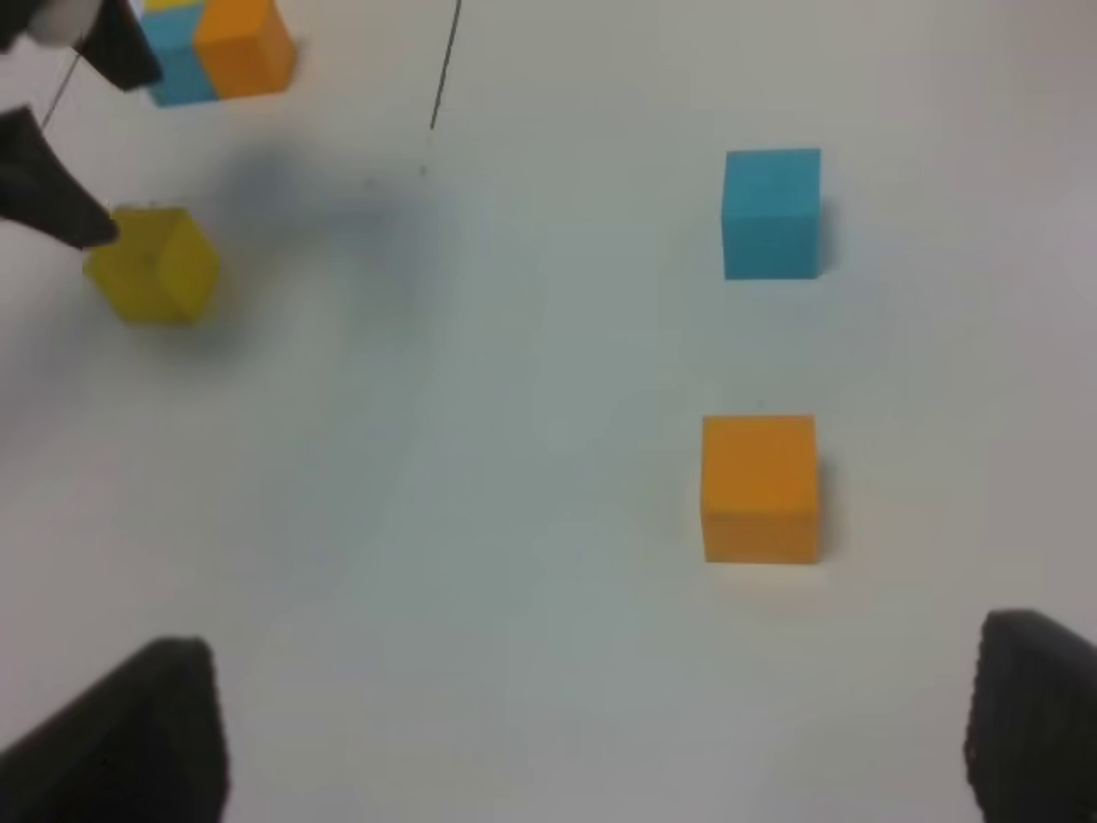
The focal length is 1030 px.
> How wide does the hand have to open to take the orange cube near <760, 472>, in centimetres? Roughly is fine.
Probably around 4 centimetres.
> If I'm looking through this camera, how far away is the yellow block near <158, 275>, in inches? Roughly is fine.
Somewhere near 19 inches.
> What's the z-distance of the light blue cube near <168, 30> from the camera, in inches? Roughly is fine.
Roughly 24 inches from the viewpoint.
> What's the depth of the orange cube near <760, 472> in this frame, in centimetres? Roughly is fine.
36 centimetres, roughly.
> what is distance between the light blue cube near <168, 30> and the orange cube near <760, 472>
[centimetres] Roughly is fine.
The distance is about 45 centimetres.
